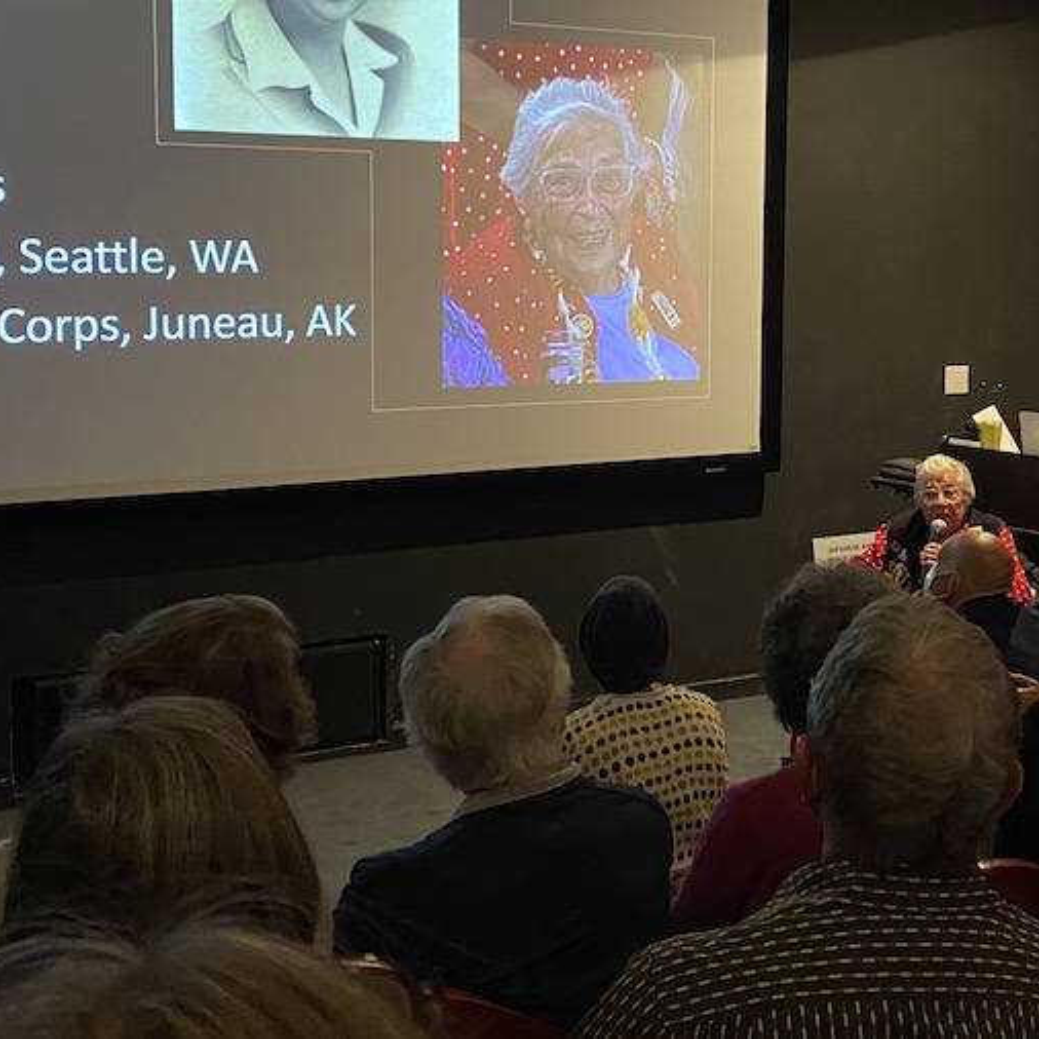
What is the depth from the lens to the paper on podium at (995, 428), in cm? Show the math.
Edges: (988, 405), (1012, 452)
Physical size across the line of sight ≈ 19.9 cm
Size in the image = √((1012 − 988)² + (452 − 405)²) = 53 px
Focal length ≈ 1790 px
Depth = focal length × physical size ÷ size in the image = 1790 × 19.9 ÷ 53 = 672.1 cm
